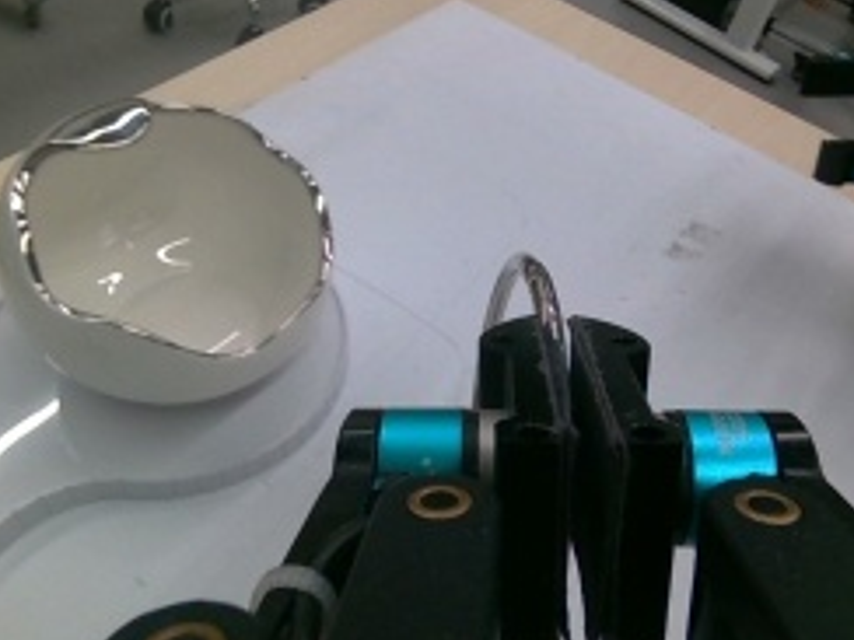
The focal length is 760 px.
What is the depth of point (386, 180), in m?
0.49
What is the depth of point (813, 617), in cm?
5.7
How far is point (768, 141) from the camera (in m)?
0.64
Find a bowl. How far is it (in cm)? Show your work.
Position in the image: (159, 215)
Opposite edges: (138, 401), (182, 111)
Size in pixels = sqrt((182 - 138)**2 + (401 - 111)**2) = 293 px
Actual size ~ 13.0 cm
Distance from the camera = focal length * actual size / size in pixels = 760 * 13.0 / 293 = 33.7 cm
